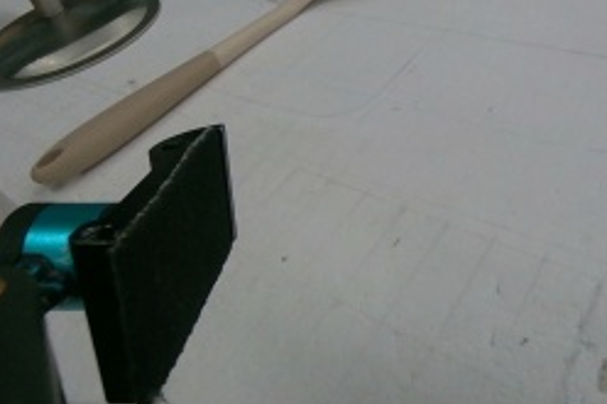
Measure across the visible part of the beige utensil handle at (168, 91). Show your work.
Physical span ≈ 19.4 cm
Edges: (35, 180), (299, 4)
Span in the image = √((299 - 35)² + (180 - 4)²) = 317 px
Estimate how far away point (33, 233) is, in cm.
7.1
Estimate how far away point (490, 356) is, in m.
0.17
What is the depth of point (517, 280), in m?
0.18
